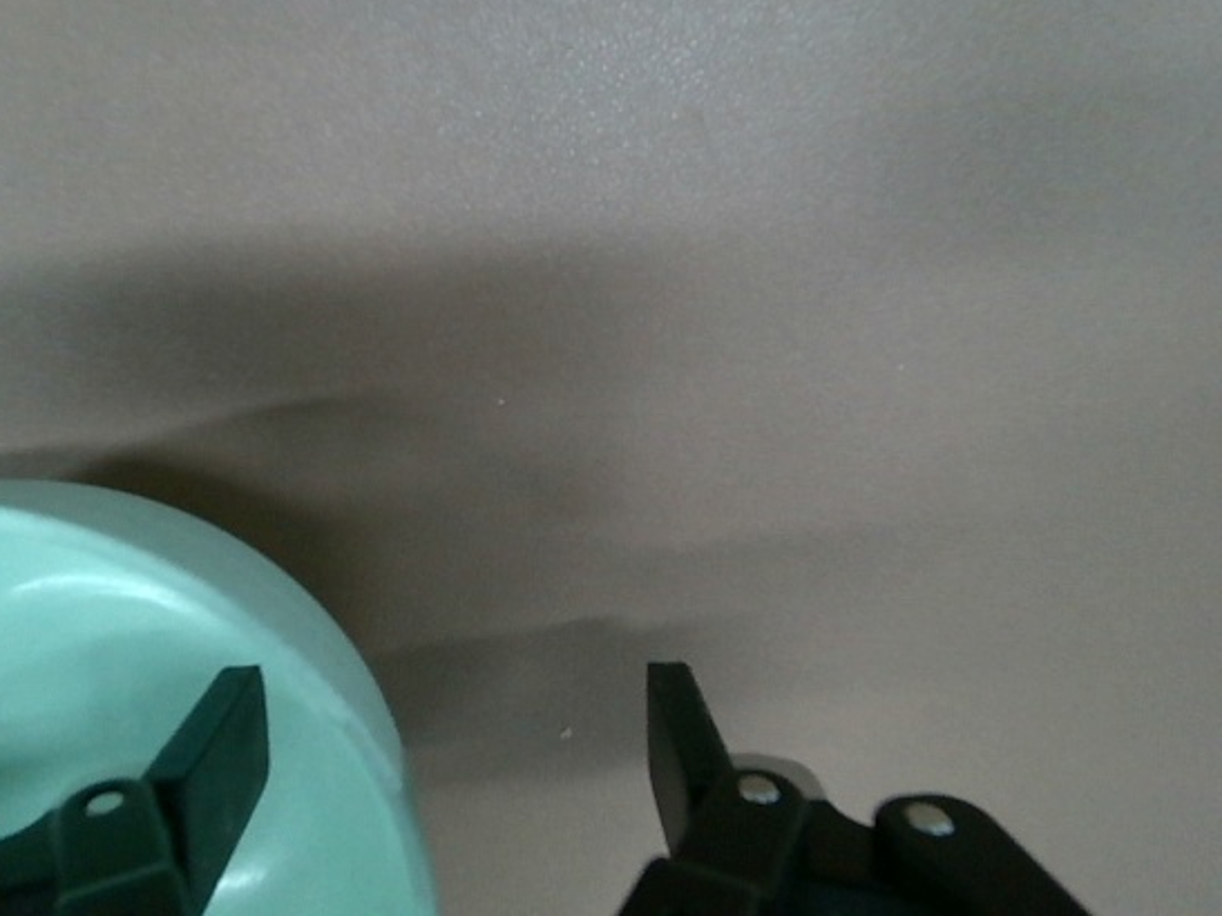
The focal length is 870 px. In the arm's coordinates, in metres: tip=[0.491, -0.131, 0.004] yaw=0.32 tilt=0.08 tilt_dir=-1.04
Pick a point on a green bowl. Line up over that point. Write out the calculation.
Green bowl: pixel (18, 673)
Where the gripper would land: (457, 673)
Error right in the image ≈ -0.082 m
Error up in the image ≈ 0.006 m
Image right, in the arm's axes = (cos(yaw), sin(yaw)) = (cos(0.32), sin(0.32)) = (0.949, 0.315)
Image up, in the arm's axes = (-sin(yaw), cos(yaw)) = (-0.315, 0.949)
Move = error right × image right + error up × image up = -0.082 × (0.949, 0.315) + 0.006 × (-0.315, 0.949) = (-0.080, -0.020) m
New position = tip + move = (0.491, -0.131) + (-0.080, -0.020) = (0.411, -0.151) m
Distance to move = √((-0.080)² + (-0.020)²) = 0.082 m
Lined up already (within 0.02 m)? 0.082 ≥ 0.02, so no
